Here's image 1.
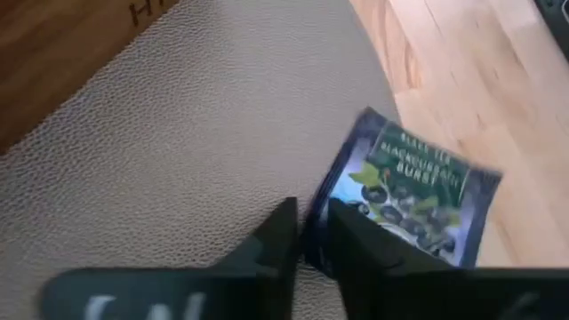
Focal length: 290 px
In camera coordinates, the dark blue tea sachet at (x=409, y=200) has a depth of 0.115 metres.
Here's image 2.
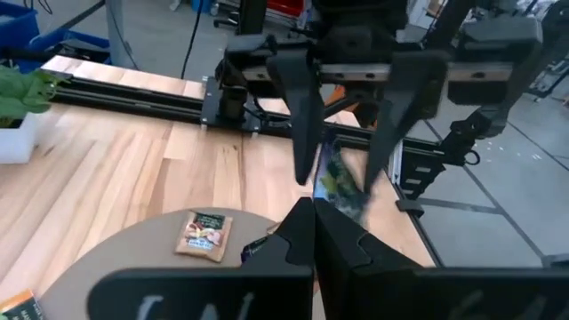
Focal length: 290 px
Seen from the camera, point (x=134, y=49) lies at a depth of 2.545 metres.
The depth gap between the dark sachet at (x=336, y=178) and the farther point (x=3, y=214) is 0.206 metres.
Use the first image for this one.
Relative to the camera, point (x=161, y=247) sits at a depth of 0.090 metres.
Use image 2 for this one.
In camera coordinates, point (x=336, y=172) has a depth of 0.148 metres.
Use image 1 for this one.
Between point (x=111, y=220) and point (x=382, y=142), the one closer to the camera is point (x=111, y=220).
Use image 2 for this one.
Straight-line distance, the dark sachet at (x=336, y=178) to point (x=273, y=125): 0.500 metres.
